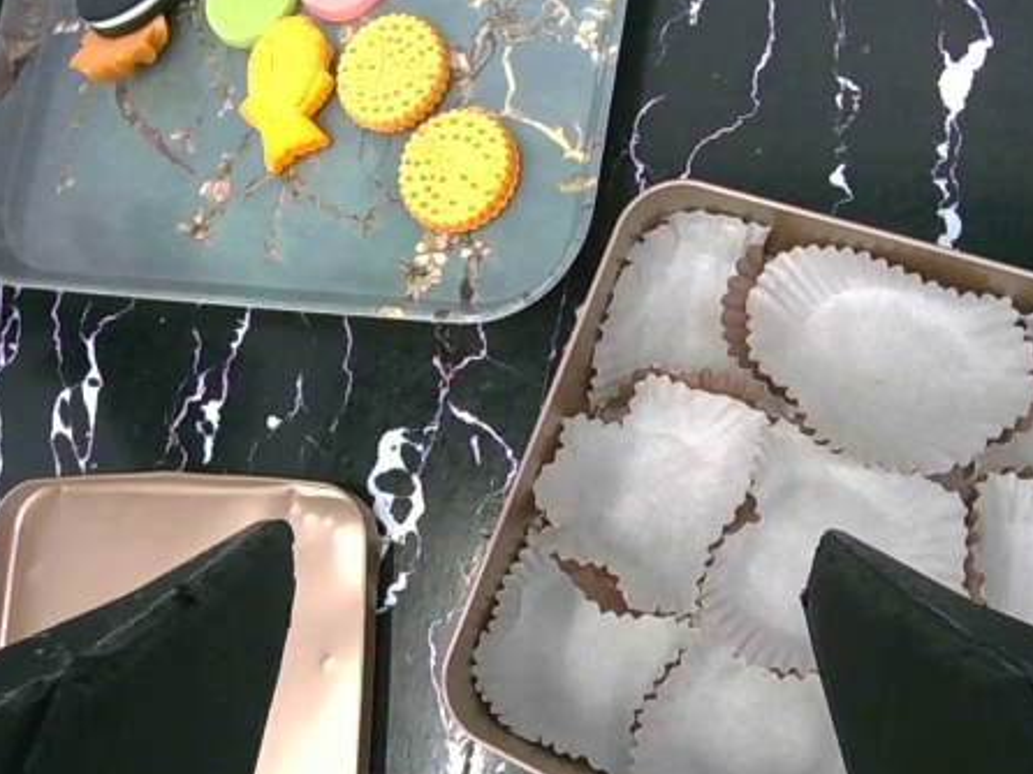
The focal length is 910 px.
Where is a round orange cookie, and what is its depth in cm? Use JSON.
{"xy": [462, 163], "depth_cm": 34.4}
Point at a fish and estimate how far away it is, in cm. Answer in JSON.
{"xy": [292, 82], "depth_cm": 36.6}
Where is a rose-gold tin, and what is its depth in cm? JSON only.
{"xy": [75, 541], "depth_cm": 39.1}
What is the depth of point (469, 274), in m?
0.350
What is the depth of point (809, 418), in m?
0.279
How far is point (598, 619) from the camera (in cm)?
29.2
